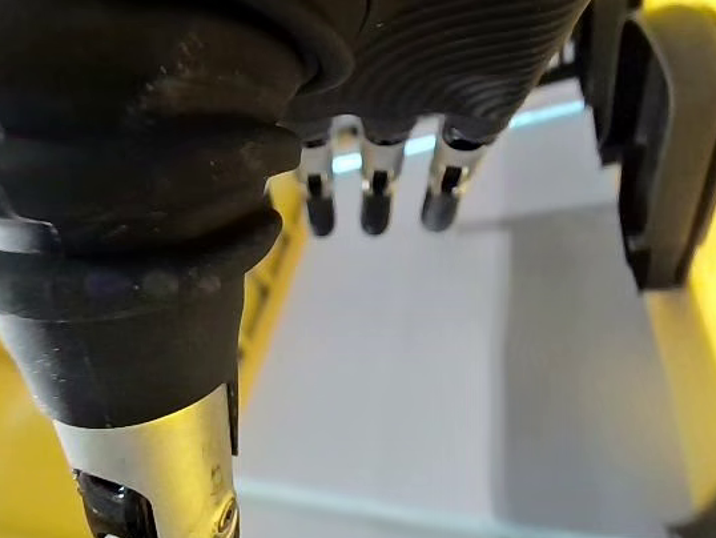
the spot at (349,88) compared to the spot at (92,402), nearer - the spot at (92,402)
the spot at (407,64) vs the spot at (205,56) closest - the spot at (205,56)
the spot at (148,472) camera range - 0.066 m
more remote of the spot at (293,109) and the spot at (237,286) - the spot at (293,109)
